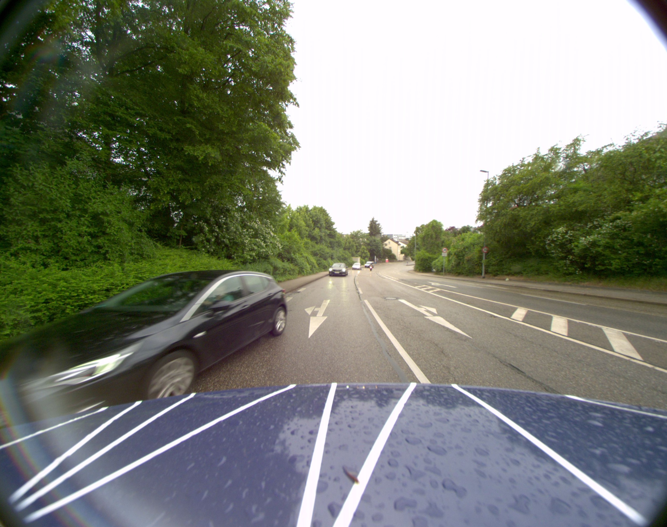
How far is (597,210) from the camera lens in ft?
41.4

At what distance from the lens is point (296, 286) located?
47.7ft

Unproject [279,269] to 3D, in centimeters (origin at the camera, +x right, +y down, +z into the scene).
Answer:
(-386, 20, 1642)

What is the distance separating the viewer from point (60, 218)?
519cm

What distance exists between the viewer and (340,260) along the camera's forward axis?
54426 mm

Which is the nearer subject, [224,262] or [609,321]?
[609,321]

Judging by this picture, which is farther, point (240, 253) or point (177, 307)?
point (240, 253)

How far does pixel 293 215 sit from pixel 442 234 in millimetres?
29566

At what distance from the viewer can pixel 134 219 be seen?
657 cm

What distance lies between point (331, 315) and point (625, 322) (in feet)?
27.3

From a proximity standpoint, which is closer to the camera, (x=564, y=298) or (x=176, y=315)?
(x=176, y=315)

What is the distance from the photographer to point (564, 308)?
857cm

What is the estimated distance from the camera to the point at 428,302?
9894 millimetres

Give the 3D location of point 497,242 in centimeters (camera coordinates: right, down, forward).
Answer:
(1414, -210, 2040)

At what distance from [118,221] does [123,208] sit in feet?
3.58

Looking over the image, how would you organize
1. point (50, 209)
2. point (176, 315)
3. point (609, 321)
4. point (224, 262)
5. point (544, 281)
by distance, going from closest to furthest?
1. point (176, 315)
2. point (50, 209)
3. point (609, 321)
4. point (224, 262)
5. point (544, 281)

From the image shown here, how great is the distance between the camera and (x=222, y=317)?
3097mm

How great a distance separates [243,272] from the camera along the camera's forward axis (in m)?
11.7

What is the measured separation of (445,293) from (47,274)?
1435 centimetres

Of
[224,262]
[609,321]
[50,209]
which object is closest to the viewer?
[50,209]

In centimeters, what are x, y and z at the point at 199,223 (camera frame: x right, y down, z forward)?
(-674, -213, 1167)

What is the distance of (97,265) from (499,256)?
1034 inches

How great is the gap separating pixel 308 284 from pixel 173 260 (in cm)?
881
